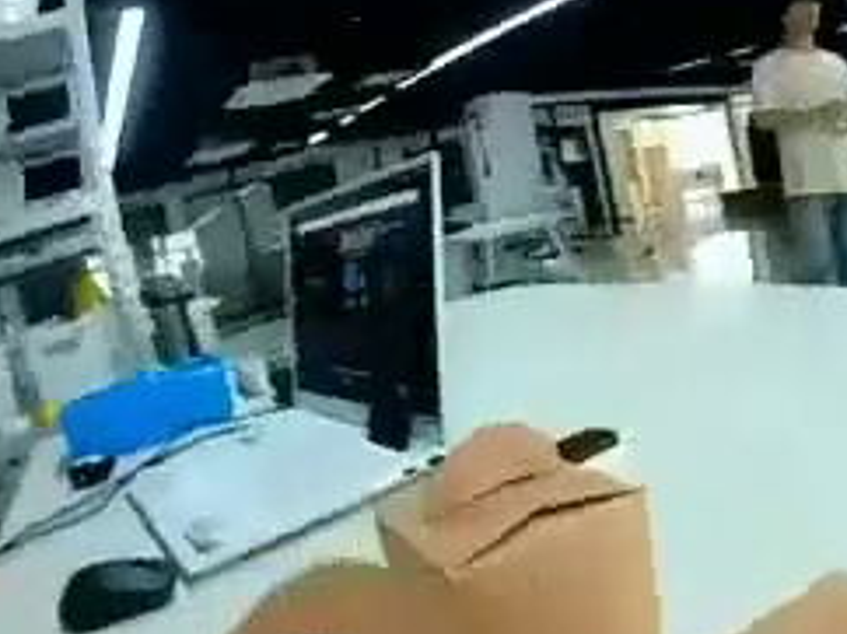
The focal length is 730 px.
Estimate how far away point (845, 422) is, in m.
0.529
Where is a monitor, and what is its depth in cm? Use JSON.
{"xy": [369, 236], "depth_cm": 67.7}
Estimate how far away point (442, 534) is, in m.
0.309
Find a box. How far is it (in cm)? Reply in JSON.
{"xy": [530, 541], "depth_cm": 29.1}
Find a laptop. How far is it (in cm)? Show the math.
Pixel: (236, 495)
Edge pixels: (232, 561), (440, 196)
Apparent size = sqrt((440 - 232)**2 + (561 - 196)**2) = 420 px
Physical size ~ 33.3 cm
Distance = focal length * physical size / apparent size = 730 * 33.3 / 420 = 57.9 cm
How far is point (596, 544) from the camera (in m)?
0.306
